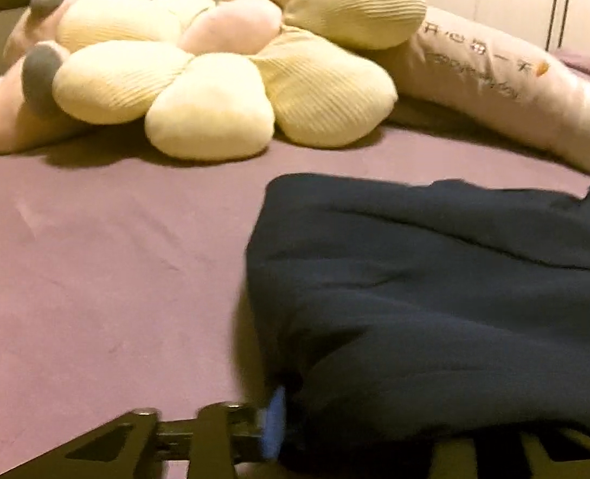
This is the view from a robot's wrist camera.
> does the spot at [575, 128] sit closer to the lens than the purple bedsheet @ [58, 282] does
no
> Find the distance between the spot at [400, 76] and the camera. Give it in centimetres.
Its depth is about 50.9 centimetres.
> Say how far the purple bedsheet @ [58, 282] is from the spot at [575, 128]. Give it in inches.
Estimated: 23.4 inches.
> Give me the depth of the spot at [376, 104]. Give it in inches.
17.7 inches or so.
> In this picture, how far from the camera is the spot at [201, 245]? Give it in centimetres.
Estimated at 27.8 centimetres.
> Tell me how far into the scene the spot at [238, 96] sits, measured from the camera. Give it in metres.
The camera is 0.419 metres from the spot at [238, 96].
